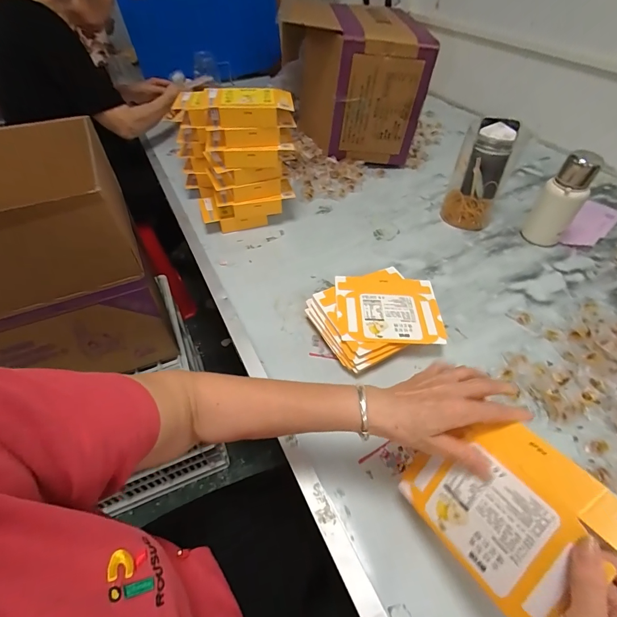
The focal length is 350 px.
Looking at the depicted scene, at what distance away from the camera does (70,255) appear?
0.553 metres

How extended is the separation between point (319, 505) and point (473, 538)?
0.169 metres

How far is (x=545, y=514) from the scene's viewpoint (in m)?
0.285

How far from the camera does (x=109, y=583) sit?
0.210 meters

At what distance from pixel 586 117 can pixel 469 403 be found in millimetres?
1430

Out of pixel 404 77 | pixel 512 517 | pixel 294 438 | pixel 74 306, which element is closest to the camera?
pixel 512 517

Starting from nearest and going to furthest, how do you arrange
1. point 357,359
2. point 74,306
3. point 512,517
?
point 512,517 → point 357,359 → point 74,306

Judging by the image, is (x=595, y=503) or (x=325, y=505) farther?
(x=325, y=505)

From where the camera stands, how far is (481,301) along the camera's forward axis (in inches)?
25.37

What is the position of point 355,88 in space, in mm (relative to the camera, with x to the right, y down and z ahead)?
(114, -528, 829)

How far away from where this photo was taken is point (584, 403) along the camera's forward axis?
1.607ft

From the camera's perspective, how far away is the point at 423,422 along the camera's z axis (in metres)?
0.327

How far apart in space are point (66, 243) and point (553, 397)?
75.8 cm

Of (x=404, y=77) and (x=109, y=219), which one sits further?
(x=404, y=77)

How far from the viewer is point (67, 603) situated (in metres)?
0.185

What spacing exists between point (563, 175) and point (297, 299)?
1.851ft

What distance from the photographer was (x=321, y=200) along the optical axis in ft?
2.841

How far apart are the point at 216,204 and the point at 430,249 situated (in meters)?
0.466

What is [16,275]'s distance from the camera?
0.539 m

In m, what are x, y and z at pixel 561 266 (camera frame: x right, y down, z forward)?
(0.517, -0.085, 0.707)

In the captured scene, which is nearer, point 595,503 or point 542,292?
point 595,503

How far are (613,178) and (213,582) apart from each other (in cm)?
130.0

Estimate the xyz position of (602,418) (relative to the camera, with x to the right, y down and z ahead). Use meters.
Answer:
(0.415, 0.155, 0.488)
